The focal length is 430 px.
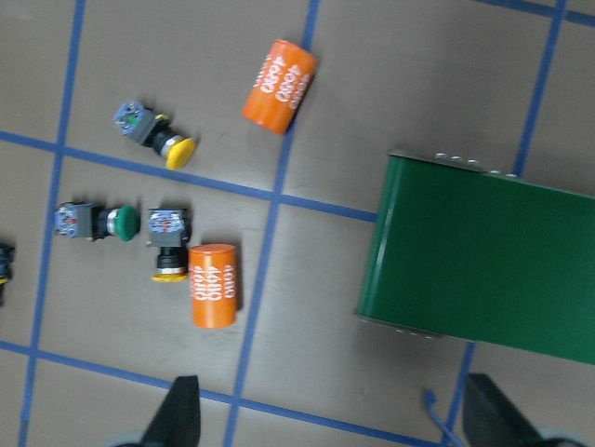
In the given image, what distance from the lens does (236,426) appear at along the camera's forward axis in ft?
1.628

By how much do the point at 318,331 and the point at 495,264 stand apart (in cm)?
19.9

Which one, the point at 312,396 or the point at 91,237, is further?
the point at 312,396

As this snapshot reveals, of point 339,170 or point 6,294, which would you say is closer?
point 339,170

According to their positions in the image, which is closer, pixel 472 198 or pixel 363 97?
pixel 472 198

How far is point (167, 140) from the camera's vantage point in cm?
43.0

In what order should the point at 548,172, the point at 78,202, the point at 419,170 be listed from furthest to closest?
1. the point at 78,202
2. the point at 548,172
3. the point at 419,170

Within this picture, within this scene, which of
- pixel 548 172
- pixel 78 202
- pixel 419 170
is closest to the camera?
pixel 419 170

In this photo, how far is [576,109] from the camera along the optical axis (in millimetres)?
435

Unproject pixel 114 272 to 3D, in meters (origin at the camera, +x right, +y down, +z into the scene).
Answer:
(-0.209, 0.055, 0.481)

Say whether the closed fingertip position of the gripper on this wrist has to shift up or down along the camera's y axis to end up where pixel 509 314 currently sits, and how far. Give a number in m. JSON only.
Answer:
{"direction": "down", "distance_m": 0.024}

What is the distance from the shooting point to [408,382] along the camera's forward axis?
1.572ft

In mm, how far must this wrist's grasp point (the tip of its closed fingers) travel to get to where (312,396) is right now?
354

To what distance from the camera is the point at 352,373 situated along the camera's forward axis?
0.481 m

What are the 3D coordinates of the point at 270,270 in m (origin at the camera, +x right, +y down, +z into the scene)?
(-0.034, 0.052, 0.472)

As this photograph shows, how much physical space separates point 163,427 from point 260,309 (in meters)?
0.370

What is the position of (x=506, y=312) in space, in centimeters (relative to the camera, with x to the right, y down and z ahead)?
(18.6, 8.1, 39.1)

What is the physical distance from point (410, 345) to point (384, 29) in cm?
33.5

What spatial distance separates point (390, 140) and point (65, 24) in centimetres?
36.3

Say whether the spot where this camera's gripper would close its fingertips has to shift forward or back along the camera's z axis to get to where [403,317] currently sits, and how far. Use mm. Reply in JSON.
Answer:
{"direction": "forward", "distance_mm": 236}

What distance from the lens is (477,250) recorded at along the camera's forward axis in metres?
0.386

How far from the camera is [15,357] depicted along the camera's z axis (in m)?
0.499

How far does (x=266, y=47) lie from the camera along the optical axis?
0.444 meters

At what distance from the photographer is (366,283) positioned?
401mm

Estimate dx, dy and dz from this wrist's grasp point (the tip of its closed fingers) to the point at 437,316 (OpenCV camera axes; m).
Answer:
(0.113, 0.027, 0.234)

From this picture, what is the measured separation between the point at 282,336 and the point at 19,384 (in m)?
0.316

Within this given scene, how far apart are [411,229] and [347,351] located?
171 millimetres
